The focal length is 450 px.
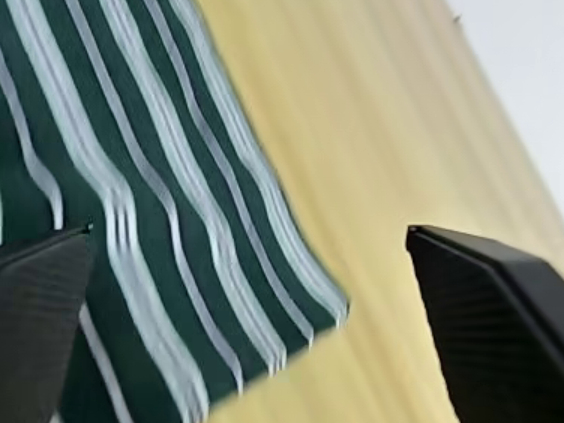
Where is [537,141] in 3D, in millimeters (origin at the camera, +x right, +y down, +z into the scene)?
(342, -94, 633)

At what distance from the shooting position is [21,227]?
4.64 inches

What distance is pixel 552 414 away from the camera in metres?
0.060

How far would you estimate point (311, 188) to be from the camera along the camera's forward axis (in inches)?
9.25

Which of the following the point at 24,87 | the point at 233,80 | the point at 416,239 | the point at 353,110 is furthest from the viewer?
the point at 353,110

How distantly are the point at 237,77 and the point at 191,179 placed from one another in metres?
0.077

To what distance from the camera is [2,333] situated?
2.60 inches

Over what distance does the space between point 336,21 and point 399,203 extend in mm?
157

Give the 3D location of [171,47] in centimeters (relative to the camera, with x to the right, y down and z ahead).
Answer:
(-4.8, -7.1, 19.2)

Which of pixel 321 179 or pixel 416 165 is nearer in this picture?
pixel 321 179

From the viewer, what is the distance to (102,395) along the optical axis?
0.118 metres

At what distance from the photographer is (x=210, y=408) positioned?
141 mm

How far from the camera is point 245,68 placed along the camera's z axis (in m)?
0.232

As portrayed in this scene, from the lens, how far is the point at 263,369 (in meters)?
0.163

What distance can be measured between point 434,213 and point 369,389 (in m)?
0.179

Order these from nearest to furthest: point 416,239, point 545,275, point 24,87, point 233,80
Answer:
1. point 545,275
2. point 416,239
3. point 24,87
4. point 233,80

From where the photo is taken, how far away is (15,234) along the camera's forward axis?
0.116 meters

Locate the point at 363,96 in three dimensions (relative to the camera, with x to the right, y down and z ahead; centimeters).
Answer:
(6.0, -8.6, 34.0)

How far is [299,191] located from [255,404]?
0.340 feet

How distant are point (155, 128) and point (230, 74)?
67 mm

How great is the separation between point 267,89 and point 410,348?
156mm

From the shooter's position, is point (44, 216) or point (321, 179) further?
point (321, 179)
